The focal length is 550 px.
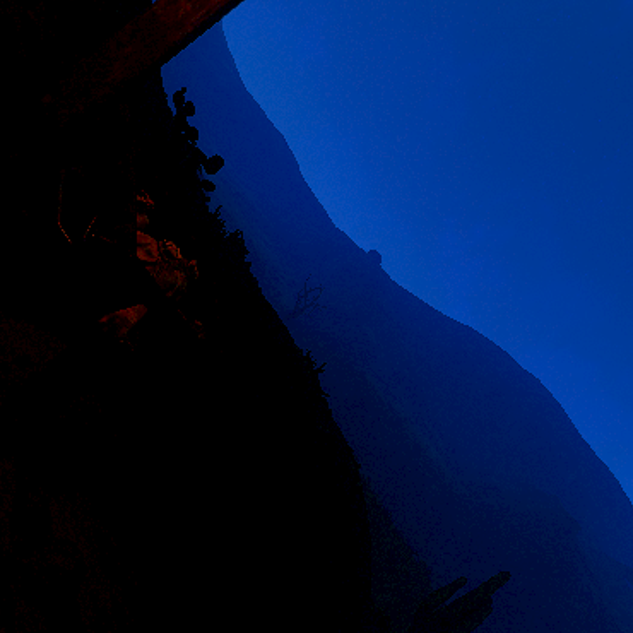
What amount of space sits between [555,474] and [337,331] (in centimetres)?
3744

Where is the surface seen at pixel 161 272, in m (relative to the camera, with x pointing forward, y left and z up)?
(3.40, 0.98, 0.25)

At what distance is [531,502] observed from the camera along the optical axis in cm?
6173

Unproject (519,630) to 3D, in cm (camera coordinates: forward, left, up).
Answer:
(4182, -1566, -2463)

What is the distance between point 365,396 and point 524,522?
20634 mm

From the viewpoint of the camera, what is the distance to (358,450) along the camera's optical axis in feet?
155

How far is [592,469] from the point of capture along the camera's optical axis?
3242 inches

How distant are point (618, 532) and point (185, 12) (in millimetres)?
90921

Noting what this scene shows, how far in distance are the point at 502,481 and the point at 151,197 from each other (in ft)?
227

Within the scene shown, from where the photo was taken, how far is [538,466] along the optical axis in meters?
76.6

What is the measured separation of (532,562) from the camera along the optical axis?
5031 centimetres

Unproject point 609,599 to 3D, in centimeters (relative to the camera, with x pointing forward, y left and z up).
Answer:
(5543, -2920, -2880)

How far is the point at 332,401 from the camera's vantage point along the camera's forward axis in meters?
53.2

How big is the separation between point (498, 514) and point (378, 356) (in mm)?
23787

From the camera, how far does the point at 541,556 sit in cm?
5153

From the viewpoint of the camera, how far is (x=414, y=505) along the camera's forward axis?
47.5 metres

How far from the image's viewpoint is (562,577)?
50.0 m
